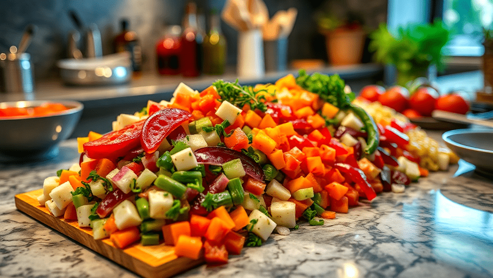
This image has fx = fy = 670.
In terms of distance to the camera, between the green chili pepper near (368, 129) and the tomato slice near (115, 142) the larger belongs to the green chili pepper.
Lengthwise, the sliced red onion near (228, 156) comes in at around 7.5 cm.
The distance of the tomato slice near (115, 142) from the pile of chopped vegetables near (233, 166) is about 12.7 cm.
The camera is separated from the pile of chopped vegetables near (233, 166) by 68.8 cm.
